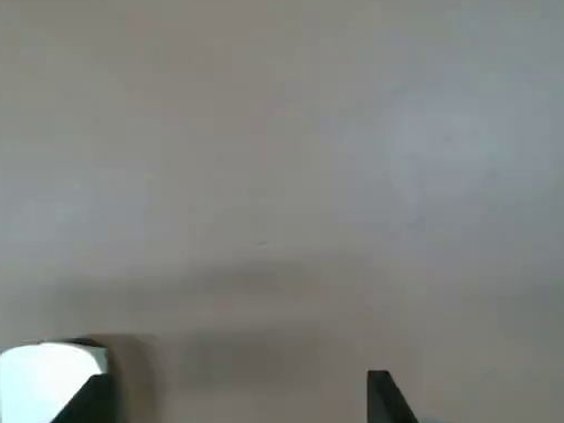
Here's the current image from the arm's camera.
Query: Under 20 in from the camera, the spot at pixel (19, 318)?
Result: yes
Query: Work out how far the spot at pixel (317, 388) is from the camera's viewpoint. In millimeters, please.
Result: It's about 371 mm away.
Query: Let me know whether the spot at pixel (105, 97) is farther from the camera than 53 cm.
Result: no
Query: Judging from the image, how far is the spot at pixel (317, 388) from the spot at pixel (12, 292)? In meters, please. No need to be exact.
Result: Straight line: 0.31 m.
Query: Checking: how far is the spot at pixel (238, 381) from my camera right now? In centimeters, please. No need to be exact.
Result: 38 cm or so.
